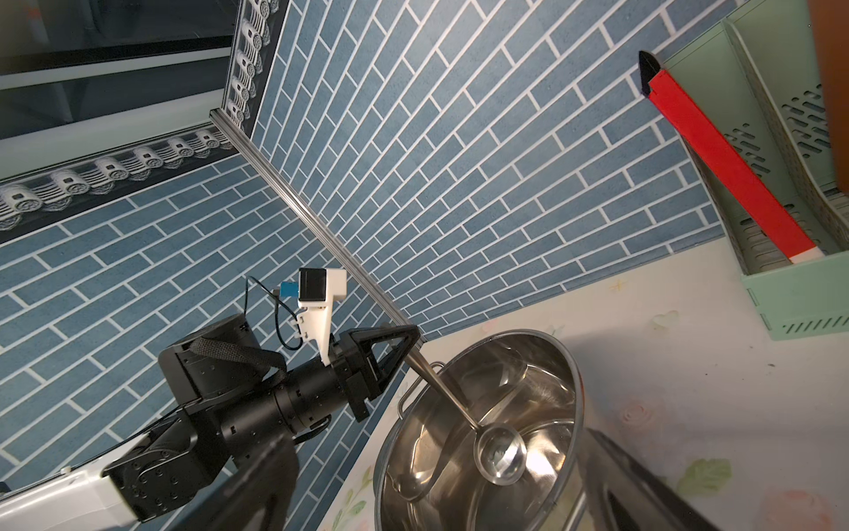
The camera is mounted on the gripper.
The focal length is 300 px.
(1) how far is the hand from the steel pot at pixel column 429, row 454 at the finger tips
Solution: 0.379 m
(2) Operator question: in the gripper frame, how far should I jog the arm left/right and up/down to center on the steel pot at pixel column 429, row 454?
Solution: left 0.002 m / down 0.315 m
